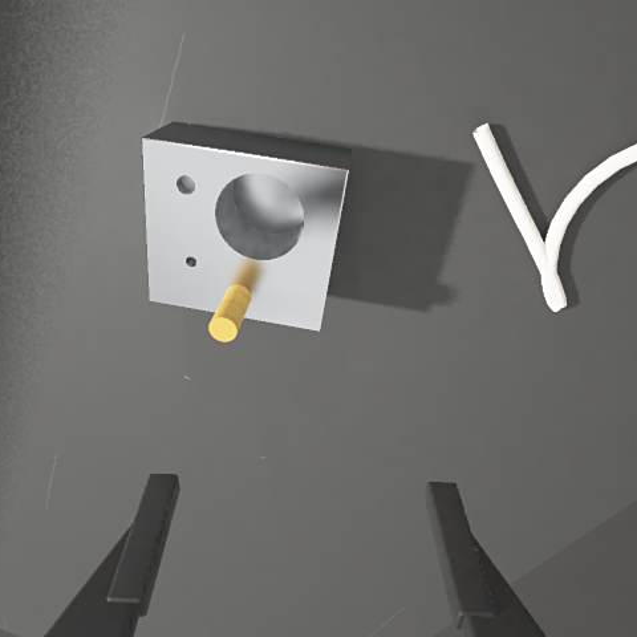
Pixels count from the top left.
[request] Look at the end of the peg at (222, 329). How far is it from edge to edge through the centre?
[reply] 1.1 cm
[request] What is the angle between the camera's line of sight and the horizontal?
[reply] 58°
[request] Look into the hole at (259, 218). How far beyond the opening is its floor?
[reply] 2.9 cm
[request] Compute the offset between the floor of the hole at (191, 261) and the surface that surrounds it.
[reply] 0.5 cm
